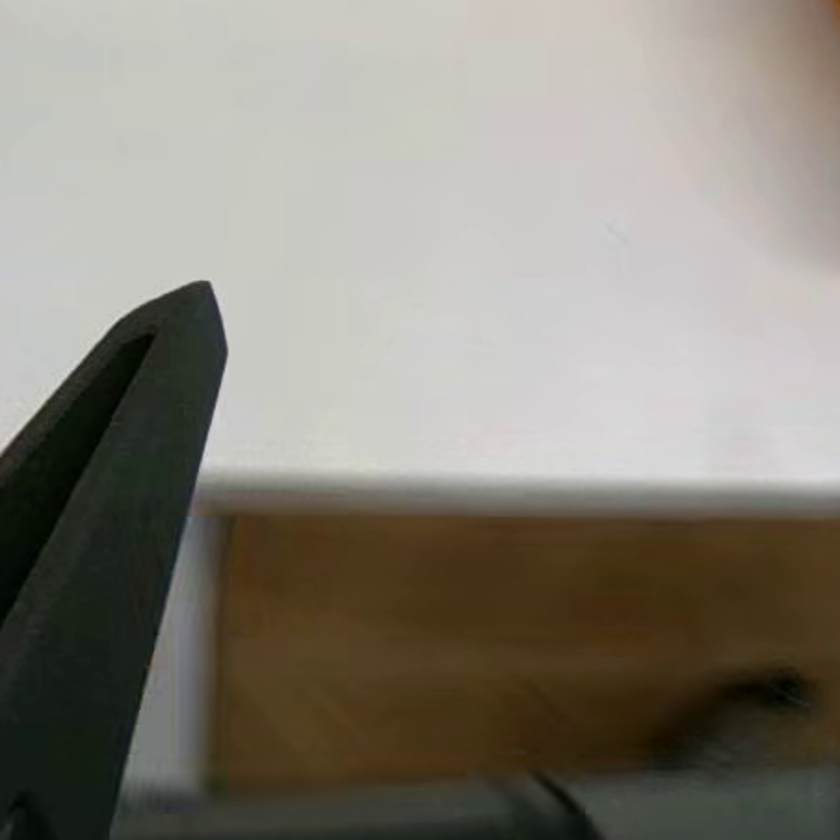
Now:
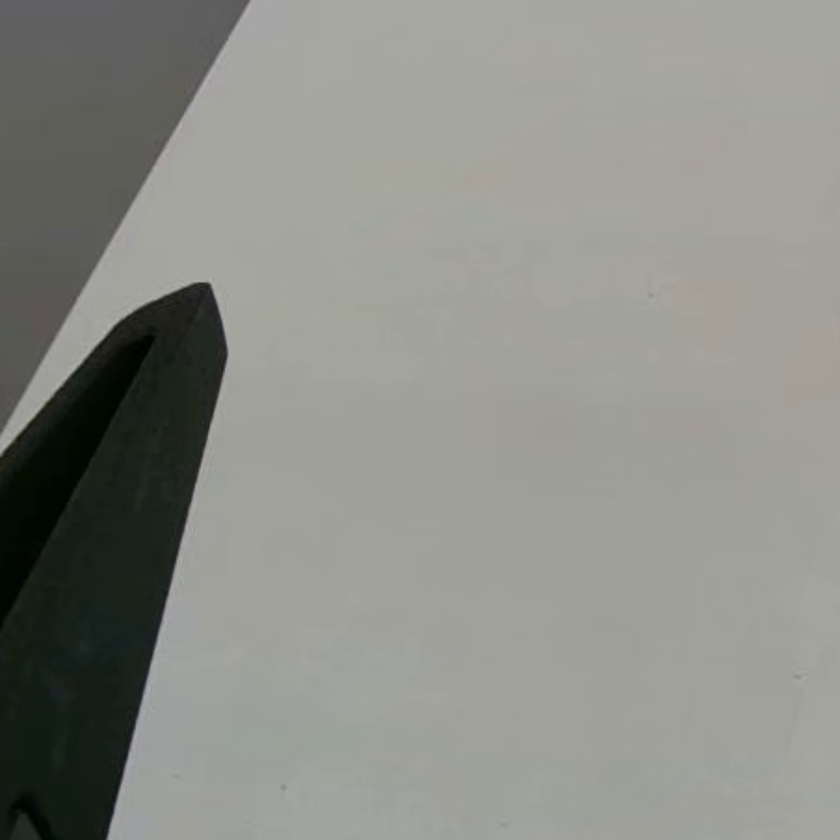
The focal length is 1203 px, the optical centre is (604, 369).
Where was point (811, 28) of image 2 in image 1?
out of view
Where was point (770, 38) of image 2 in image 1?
out of view
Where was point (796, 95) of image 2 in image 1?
out of view
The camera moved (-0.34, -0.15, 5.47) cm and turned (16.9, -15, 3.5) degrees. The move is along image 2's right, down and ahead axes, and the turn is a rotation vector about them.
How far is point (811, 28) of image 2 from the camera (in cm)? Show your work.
Same point in image 1: out of view, so can't triangulate
Depth by eye ≈ 63.6 cm
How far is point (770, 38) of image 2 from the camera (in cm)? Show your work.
Same point in image 1: out of view, so can't triangulate
Depth by eye ≈ 62.8 cm
